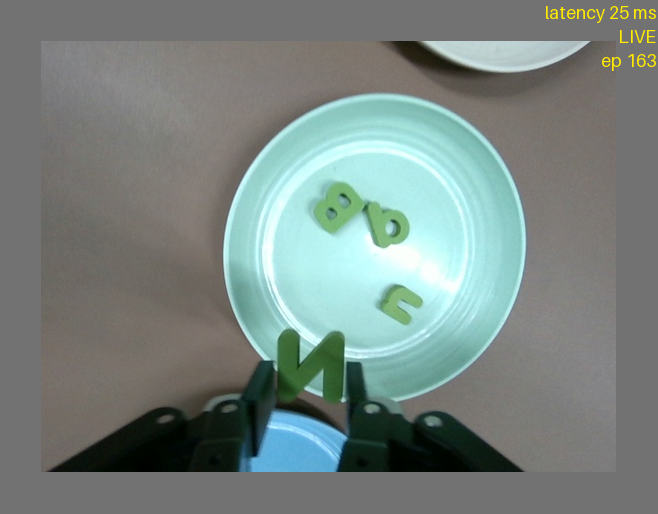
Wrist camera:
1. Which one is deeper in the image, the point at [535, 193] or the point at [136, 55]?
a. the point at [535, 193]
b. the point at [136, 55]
a
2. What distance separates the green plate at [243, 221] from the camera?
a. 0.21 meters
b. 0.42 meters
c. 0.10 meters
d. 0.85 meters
a
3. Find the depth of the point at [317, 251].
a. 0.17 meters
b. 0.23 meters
b
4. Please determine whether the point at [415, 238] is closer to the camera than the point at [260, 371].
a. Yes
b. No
b
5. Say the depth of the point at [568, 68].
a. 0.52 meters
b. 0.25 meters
b
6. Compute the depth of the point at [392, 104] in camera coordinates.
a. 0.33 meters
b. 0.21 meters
b
